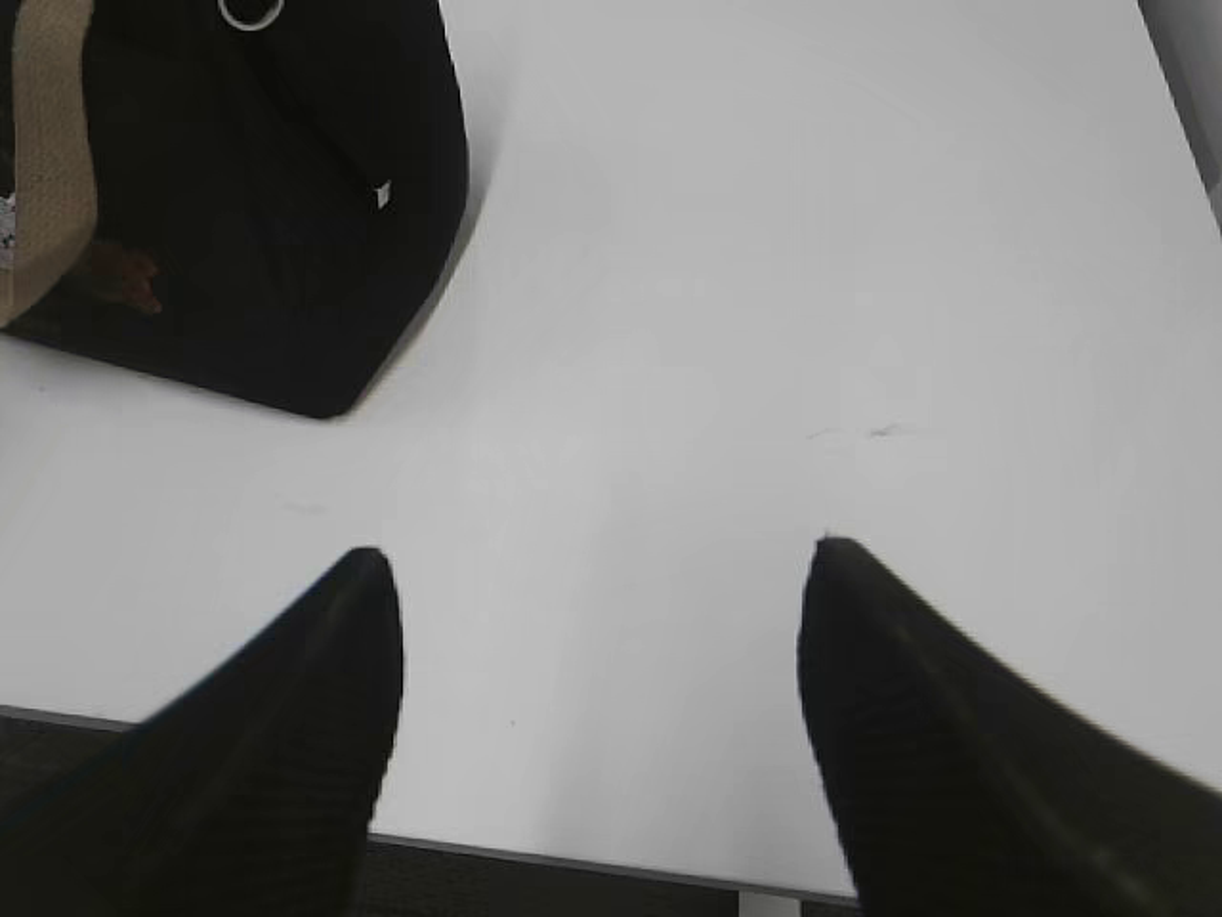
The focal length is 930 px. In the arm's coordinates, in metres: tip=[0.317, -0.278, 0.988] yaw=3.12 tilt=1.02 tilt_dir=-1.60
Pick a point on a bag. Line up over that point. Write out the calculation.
Bag: at (249, 190)
Where the gripper would land: (591, 894)
Gap right in the picture ≈ -0.120 m
Gap up in the picture ≈ 0.207 m
Picture right, in the arm's axes = (cos(yaw), sin(yaw)) = (cos(3.12), sin(3.12)) = (-1.000, 0.022)
Picture up, in the arm's axes = (-sin(yaw), cos(yaw)) = (-0.022, -1.000)
Move = gap right * picture right + gap up * picture up = -0.120 * (-1.000, 0.022) + 0.207 * (-0.022, -1.000) = (0.115, -0.210) m
New position = tip + move = (0.317, -0.278) + (0.115, -0.210) = (0.432, -0.488) m
Distance to move = sqrt(0.115^2 + (-0.210)^2) = 0.239 m
Lined up already (within 0.02 m)? 0.239 >= 0.02, so no
